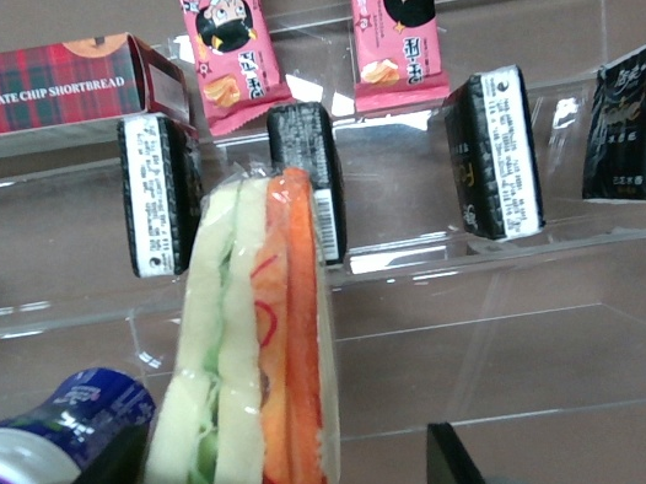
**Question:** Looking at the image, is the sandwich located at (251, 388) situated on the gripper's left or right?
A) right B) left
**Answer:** B) left

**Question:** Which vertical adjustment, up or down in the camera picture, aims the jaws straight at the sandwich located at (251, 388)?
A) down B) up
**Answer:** B) up

